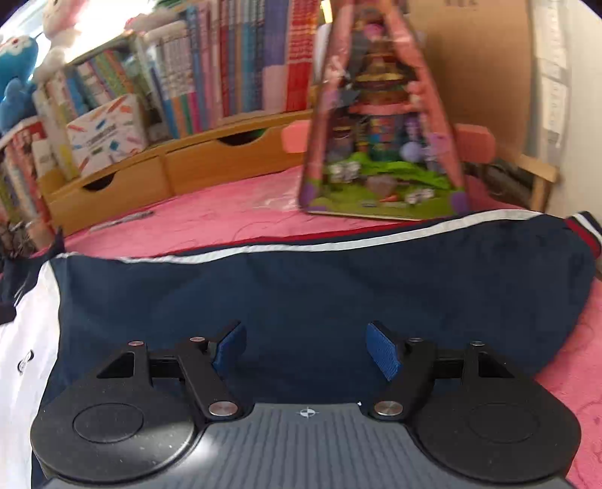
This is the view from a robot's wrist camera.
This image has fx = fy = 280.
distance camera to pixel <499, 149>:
25.9 centimetres
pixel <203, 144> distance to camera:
37.0 centimetres
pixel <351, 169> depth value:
26.3 centimetres
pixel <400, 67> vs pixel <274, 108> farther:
pixel <274, 108>
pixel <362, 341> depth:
15.4 centimetres
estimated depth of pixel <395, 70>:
19.2 centimetres
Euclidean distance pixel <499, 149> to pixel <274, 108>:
32.9 centimetres
